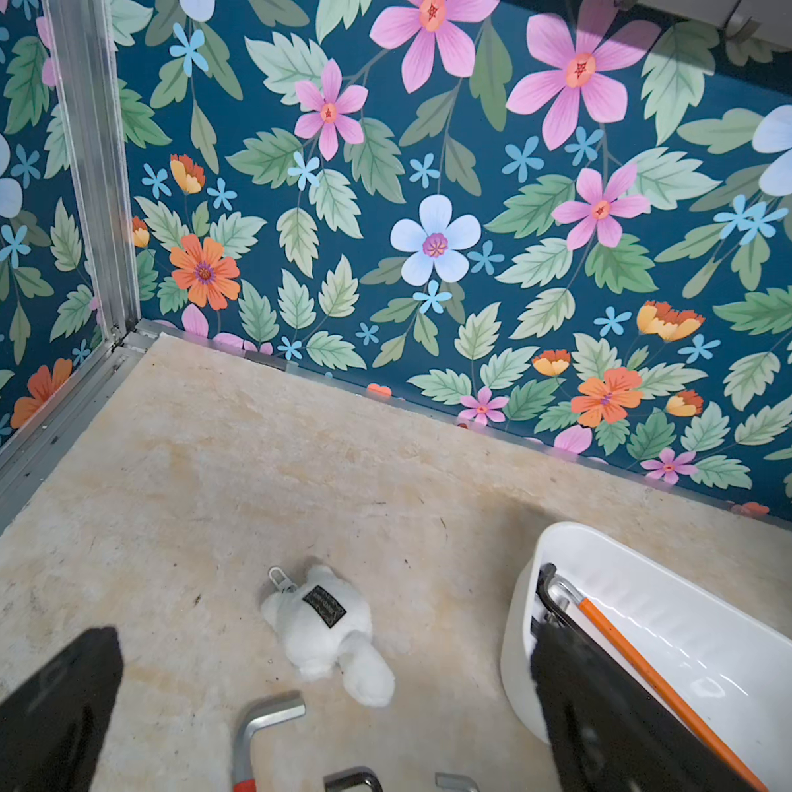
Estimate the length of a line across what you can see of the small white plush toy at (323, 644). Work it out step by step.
Actual span ≈ 6.2 cm
Opposite edges: (293, 663), (370, 617)
Span in the image = √((370 - 293)² + (663 - 617)²) = 90 px
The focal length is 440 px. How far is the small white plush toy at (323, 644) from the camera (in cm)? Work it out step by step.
Distance from the camera = focal length × actual span / span in the image = 440 × 6.2 / 90 = 30.3 cm
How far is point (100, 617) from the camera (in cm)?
32.6
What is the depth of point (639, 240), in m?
0.414
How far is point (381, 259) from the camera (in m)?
0.474
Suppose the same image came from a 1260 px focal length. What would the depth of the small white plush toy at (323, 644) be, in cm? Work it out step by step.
Distance from the camera = focal length × actual span / span in the image = 1260 × 6.2 / 90 = 86.8 cm
